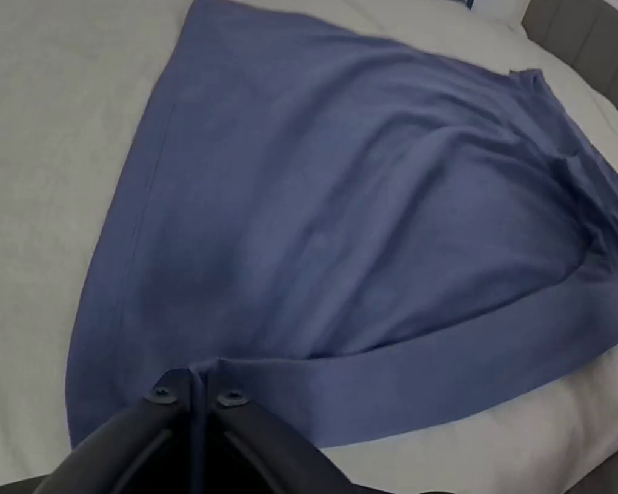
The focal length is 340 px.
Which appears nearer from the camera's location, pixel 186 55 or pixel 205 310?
pixel 205 310

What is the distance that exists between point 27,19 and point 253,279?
1.313 feet

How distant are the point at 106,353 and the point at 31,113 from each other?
182 millimetres

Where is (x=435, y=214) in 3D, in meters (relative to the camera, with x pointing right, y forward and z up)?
(0.086, 0.226, 0.020)

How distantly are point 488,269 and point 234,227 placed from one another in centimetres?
16.2

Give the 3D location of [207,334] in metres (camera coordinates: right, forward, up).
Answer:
(-0.042, 0.140, -0.038)

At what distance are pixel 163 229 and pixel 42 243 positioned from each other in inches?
2.45

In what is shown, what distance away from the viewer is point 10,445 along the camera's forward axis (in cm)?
8.4

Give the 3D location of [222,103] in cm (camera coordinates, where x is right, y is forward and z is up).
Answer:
(-5.7, 22.2, 10.1)

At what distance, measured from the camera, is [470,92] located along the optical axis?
0.36 metres

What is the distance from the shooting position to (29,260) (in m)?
0.12

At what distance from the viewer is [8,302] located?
0.11 m

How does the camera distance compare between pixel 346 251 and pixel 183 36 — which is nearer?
pixel 346 251

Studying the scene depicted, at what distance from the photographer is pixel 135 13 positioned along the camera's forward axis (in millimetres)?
282

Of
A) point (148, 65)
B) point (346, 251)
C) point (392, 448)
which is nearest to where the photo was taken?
point (392, 448)

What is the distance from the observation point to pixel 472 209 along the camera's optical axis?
24.2 cm

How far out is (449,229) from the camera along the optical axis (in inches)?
8.79

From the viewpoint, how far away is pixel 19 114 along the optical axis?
165 millimetres

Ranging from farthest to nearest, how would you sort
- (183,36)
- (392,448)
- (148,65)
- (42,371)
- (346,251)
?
1. (183,36)
2. (148,65)
3. (346,251)
4. (392,448)
5. (42,371)

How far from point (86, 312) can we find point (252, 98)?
0.19m

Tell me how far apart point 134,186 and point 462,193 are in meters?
0.23

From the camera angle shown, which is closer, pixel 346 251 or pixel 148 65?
pixel 346 251

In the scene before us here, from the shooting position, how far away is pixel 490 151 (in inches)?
11.78
